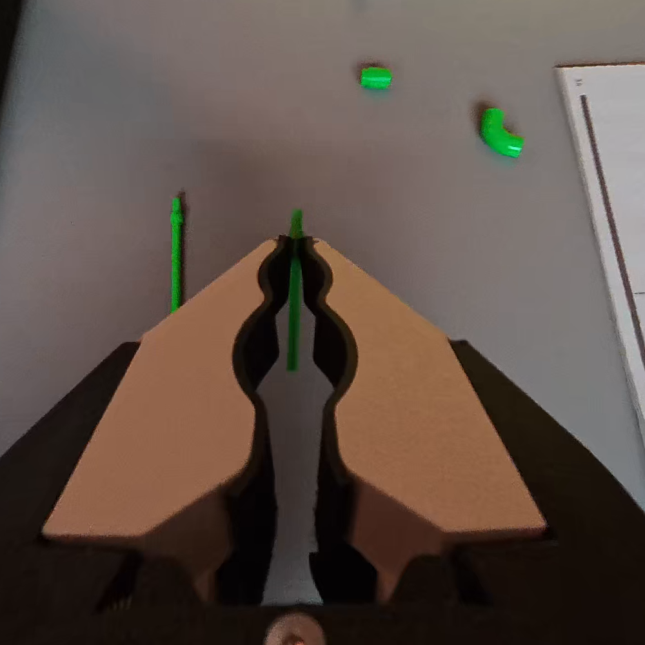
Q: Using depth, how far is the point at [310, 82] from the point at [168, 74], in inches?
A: Roughly 2.3 inches in a straight line.
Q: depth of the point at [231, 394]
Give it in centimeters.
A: It's about 8.5 centimeters away.
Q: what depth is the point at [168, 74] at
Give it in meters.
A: The camera is 0.206 meters from the point at [168, 74].
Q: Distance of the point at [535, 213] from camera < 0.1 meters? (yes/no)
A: no
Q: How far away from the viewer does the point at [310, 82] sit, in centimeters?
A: The depth is 20.6 centimeters.
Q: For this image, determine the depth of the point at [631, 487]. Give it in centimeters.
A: The point at [631, 487] sits about 17.2 centimeters away.
